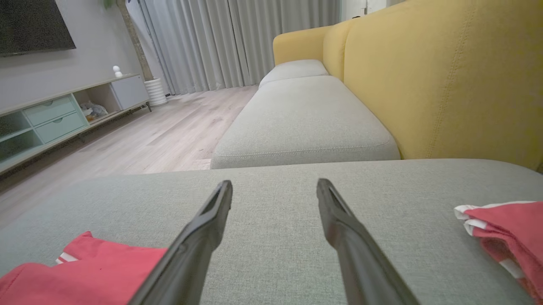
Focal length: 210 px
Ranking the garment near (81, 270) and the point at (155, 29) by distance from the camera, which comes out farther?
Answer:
point at (155, 29)
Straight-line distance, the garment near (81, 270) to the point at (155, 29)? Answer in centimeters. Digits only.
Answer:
417.6
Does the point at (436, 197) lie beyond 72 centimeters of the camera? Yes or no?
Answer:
No.
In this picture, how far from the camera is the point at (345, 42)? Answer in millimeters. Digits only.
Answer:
1365
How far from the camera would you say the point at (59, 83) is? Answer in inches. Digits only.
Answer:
78.4
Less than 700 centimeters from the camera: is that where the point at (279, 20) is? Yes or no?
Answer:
Yes.
